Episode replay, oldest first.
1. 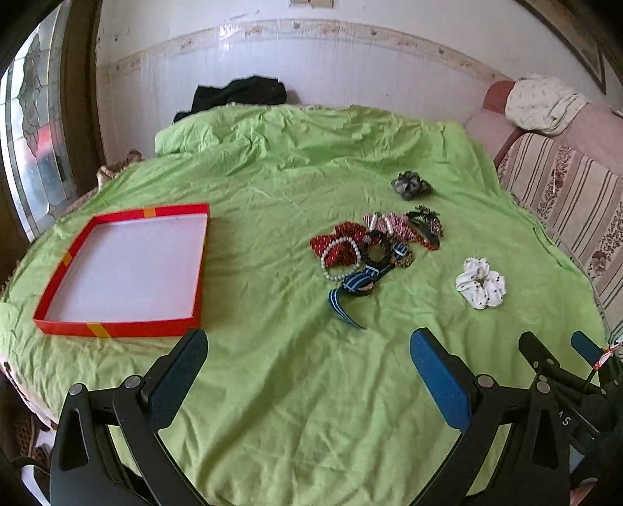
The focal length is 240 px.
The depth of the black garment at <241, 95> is sixty-five centimetres.
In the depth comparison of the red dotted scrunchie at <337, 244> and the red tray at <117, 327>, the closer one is the red tray.
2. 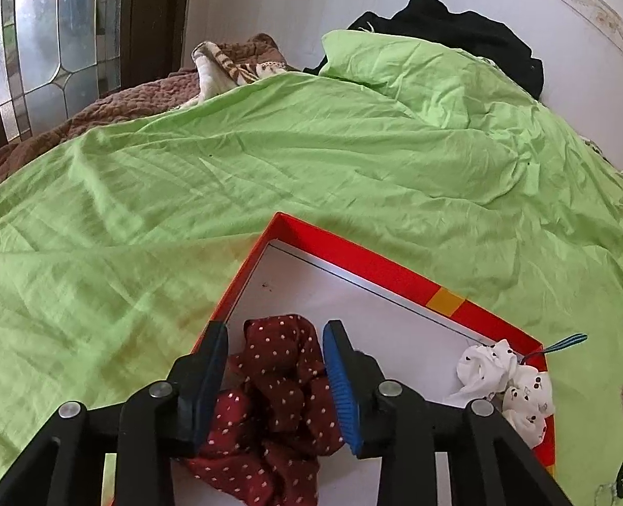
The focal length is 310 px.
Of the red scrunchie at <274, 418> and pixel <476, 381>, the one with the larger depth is pixel <476, 381>.
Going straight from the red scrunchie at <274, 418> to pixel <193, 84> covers forty-eight centimetres.
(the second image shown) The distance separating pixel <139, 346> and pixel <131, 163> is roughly sixteen centimetres.
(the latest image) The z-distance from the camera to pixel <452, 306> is twenty-one centimetres.
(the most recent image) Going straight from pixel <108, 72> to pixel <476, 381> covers ninety-two centimetres.
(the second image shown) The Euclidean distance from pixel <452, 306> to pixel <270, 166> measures twenty-one centimetres.
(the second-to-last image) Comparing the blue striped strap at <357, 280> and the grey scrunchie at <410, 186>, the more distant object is the grey scrunchie.
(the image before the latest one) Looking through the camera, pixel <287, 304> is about twenty-seven centimetres away.
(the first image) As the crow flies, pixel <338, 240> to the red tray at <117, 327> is thirty centimetres.
